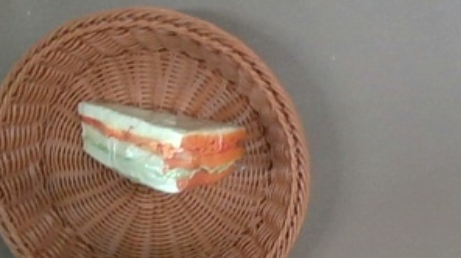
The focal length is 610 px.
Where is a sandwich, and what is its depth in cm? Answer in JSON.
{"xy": [161, 145], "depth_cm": 47.9}
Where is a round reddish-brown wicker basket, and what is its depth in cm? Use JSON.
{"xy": [49, 232], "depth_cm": 56.9}
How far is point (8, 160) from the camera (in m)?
0.543
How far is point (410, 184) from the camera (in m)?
0.601
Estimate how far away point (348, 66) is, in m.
0.577
